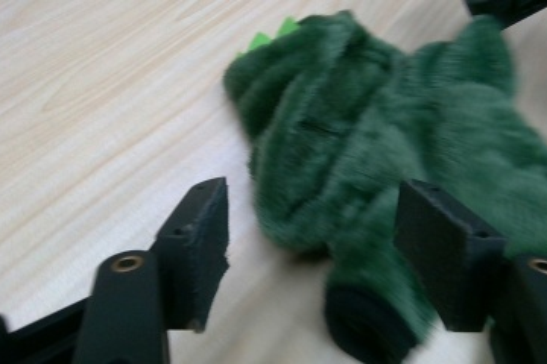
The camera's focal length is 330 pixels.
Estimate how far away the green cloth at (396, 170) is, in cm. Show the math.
Physical size ≈ 12.8 cm
Edges: (255, 200), (541, 141)
Size in pixels = √((541 − 255)² + (200 − 141)²) = 292 px
Depth = focal length × physical size ÷ size in pixels = 330 × 12.8 ÷ 292 = 14.5 cm
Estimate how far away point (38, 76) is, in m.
0.19
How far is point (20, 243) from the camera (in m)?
0.15
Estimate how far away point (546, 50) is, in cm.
24.3
